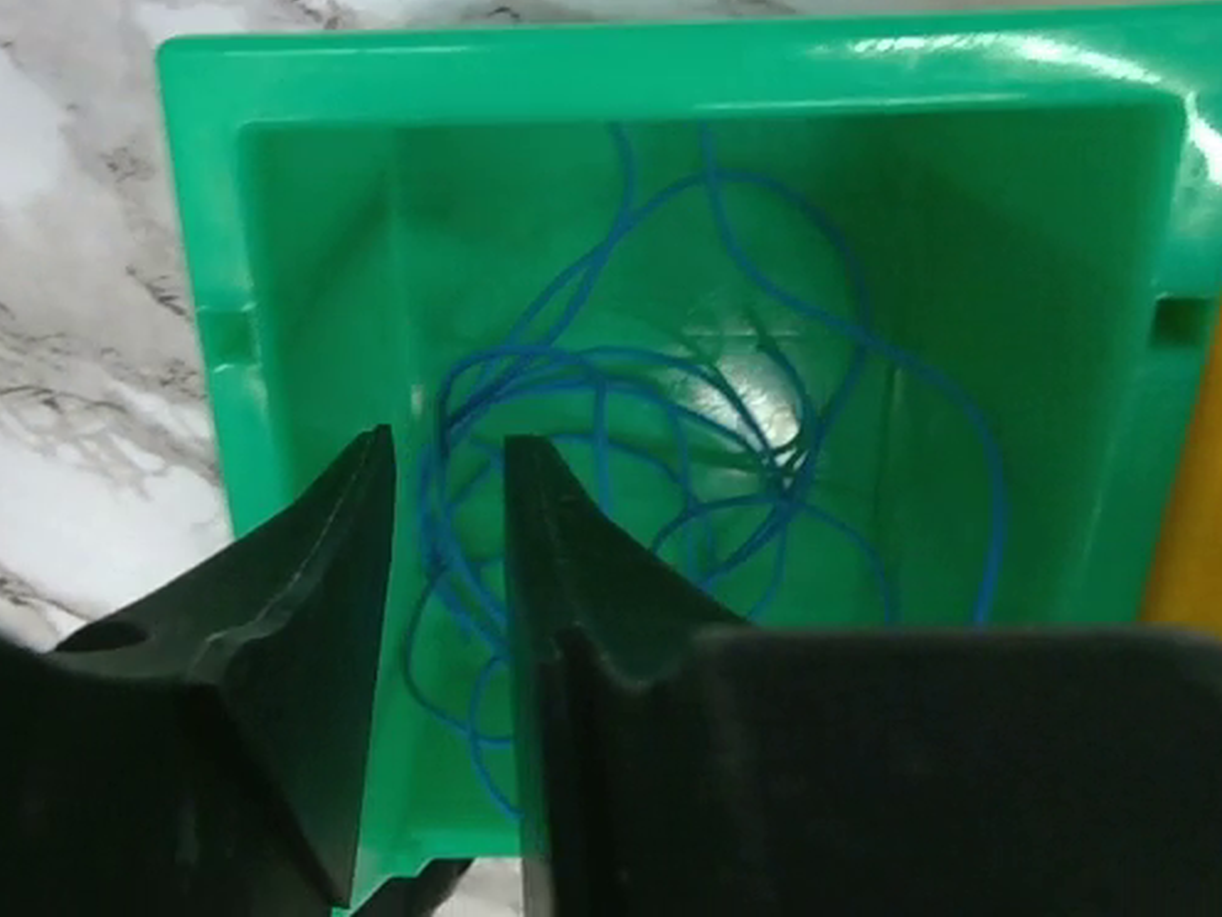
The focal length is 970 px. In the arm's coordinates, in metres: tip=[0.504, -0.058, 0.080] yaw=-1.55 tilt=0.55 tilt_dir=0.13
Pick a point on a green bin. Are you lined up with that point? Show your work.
Green bin: pixel (294, 104)
Spot straight below the gripper: (484, 343)
Offset right in the picture ≈ -0.014 m
Offset up in the picture ≈ 0.055 m
Picture right, in the arm's axes = (cos(yaw), sin(yaw)) = (cos(-1.55), sin(-1.55)) = (0.021, -1.000)
Picture up, in the arm's axes = (-sin(yaw), cos(yaw)) = (1.000, 0.021)
Move = offset right × picture right + offset up × picture up = -0.014 × (0.021, -1.000) + 0.055 × (1.000, 0.021) = (0.055, 0.015) m
New position = tip + move = (0.504, -0.058) + (0.055, 0.015) = (0.559, -0.043) m
Distance to move = √(0.055² + 0.015²) = 0.057 m
Lined up (within 0.02 m)? 0.057 ≥ 0.02, so no
